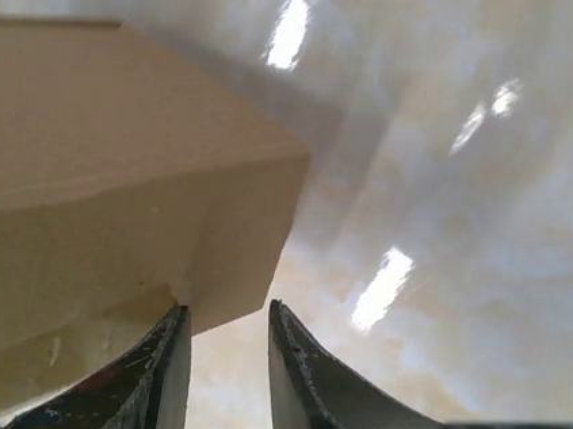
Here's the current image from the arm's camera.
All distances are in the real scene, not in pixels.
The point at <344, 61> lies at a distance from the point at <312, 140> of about 1 in.
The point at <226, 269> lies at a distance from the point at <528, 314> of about 4 in.
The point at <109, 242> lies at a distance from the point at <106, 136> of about 1 in.
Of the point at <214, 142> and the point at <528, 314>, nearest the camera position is the point at <214, 142>.
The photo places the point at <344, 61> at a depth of 7 in.
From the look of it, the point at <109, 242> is 5 in from the camera.
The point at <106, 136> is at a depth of 5 in.
